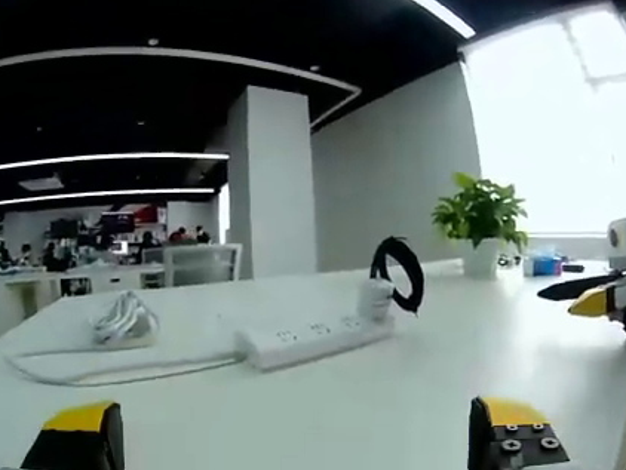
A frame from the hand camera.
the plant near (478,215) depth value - 95.0cm
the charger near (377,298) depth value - 39.6cm
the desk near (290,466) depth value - 14.7cm
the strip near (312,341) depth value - 34.1cm
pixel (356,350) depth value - 35.3cm
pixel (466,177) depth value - 108.2cm
